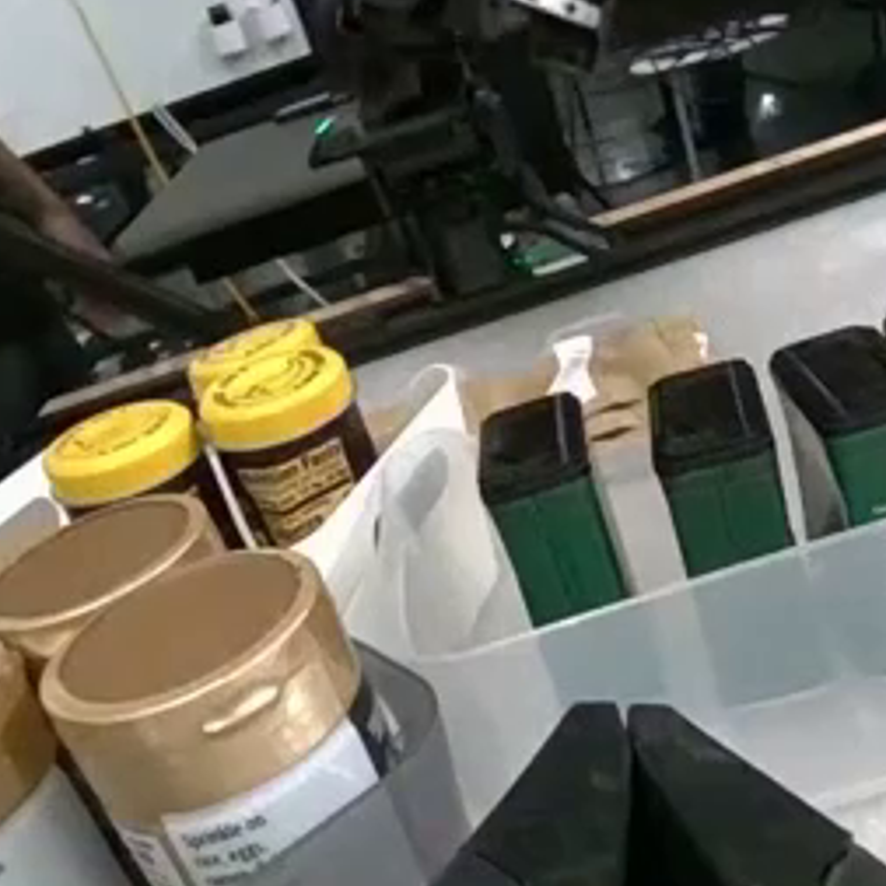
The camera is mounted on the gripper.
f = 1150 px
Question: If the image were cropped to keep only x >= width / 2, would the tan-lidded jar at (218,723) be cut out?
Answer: yes

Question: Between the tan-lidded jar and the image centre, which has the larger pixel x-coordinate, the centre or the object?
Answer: the centre

